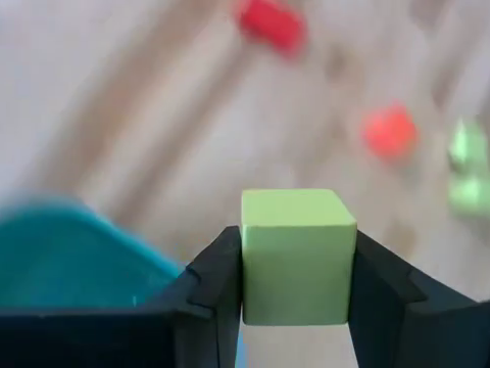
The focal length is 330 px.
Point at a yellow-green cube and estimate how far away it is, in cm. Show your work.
Location: (297, 255)
Endpoints: (243, 257), (353, 257)
Apparent size = 353 - 243 = 110 px
Real size ~ 2.9 cm
Distance = focal length * real size / apparent size = 330 * 2.9 / 110 = 8.7 cm
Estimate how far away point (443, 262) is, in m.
0.30
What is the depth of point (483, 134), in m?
0.32
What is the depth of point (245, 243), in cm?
8.5
